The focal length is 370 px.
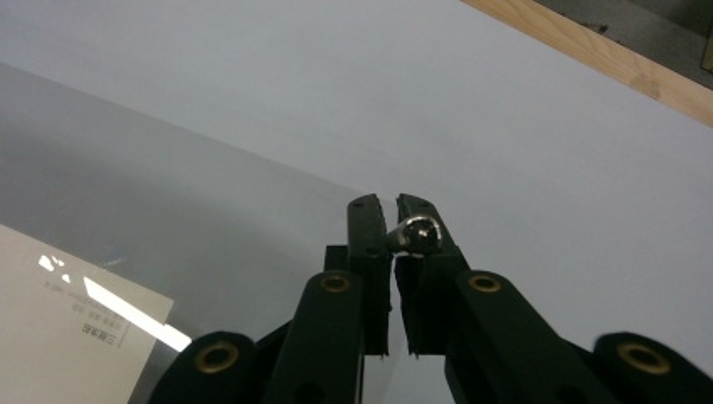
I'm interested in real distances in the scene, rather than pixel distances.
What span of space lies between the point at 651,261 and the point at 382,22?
22.3 cm

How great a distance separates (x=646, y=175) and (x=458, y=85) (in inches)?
5.20

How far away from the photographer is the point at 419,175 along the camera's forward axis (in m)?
0.213

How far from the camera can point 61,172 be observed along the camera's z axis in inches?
7.57

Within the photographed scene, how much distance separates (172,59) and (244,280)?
0.145 meters

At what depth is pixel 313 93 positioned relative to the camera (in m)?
0.225

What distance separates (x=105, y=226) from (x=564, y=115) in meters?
0.279

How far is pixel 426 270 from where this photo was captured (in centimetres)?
7.5

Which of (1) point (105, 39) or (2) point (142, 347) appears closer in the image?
(2) point (142, 347)

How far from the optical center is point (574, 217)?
0.704 feet

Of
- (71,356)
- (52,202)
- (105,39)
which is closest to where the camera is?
(71,356)

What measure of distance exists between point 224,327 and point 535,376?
0.518 ft

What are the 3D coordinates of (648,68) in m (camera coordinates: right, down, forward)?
(0.230, -0.105, 0.285)

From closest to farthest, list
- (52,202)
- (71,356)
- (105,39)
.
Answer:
(71,356), (52,202), (105,39)

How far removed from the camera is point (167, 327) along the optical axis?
17.2 centimetres

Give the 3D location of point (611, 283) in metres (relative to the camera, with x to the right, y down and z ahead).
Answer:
(0.143, 0.046, 0.203)

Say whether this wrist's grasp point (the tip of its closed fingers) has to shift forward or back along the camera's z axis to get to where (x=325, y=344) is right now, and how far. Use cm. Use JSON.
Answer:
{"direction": "back", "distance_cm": 5.8}

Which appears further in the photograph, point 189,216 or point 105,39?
point 105,39

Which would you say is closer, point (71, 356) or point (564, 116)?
point (71, 356)

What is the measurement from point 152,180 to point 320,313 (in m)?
0.173

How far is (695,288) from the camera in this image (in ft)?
0.678

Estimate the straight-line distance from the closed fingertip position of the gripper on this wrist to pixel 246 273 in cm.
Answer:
10.1

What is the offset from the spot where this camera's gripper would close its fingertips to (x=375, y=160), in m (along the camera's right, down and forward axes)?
(0.003, -0.030, 0.101)

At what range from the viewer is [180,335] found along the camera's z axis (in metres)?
0.171

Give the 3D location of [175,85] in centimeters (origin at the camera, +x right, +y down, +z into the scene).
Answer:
(-10.8, -7.0, 21.8)

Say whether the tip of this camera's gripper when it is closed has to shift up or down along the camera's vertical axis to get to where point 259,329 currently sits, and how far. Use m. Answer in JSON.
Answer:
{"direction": "down", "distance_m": 0.055}

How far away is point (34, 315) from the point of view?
6.60 inches
